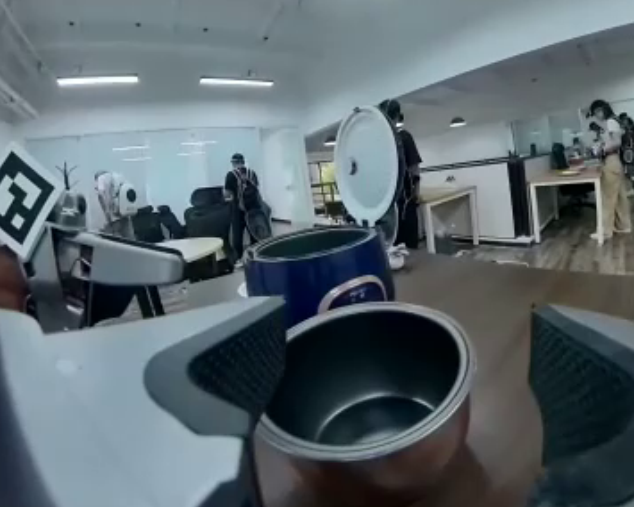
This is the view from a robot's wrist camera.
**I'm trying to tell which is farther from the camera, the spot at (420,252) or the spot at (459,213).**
the spot at (459,213)

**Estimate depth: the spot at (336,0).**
9.3 ft

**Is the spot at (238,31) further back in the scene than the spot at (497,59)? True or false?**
true

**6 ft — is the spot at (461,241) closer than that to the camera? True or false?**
false

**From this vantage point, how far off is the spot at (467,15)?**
6.4 ft

